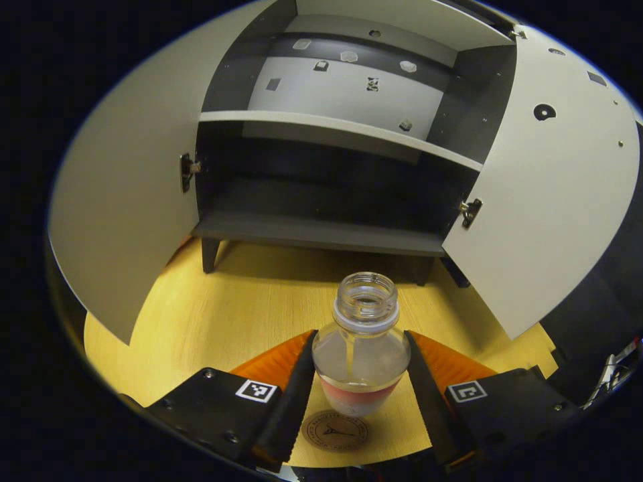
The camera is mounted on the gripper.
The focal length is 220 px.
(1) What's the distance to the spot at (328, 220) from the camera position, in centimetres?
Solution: approximately 34.7 cm
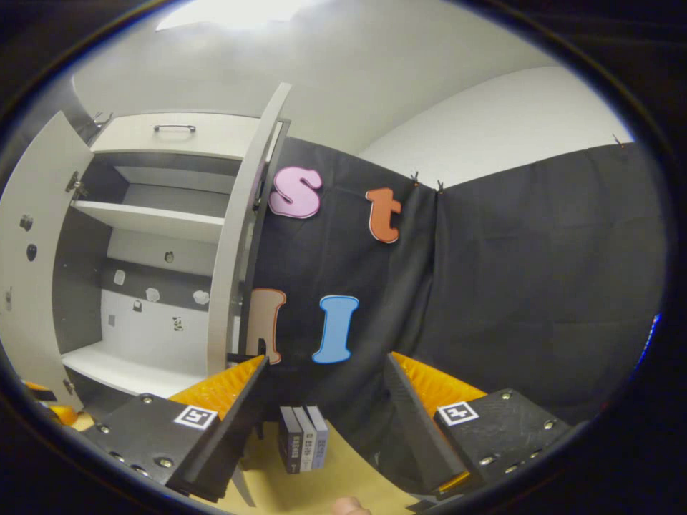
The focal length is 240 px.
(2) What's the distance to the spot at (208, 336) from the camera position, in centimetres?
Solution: approximately 15.3 cm
